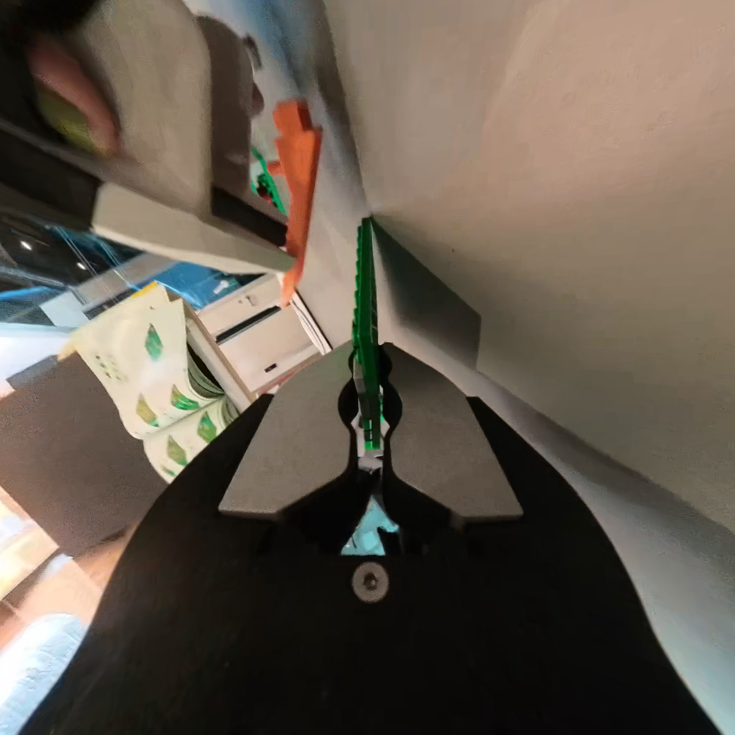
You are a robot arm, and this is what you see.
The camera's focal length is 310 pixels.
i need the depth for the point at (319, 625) 0.045 metres
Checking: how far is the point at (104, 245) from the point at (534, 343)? 6.075 metres
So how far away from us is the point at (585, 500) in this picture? 0.096 metres
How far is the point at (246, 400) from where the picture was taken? 0.481 metres
